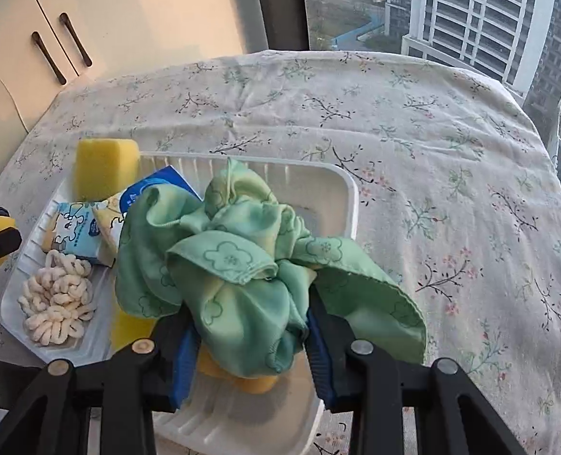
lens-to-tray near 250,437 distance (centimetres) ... 14.5
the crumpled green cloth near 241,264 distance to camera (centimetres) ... 9.2
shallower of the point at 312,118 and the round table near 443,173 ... round table near 443,173
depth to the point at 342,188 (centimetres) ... 19.8
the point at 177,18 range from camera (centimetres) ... 48.5
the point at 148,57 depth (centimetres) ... 50.2
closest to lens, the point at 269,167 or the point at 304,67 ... point at 269,167
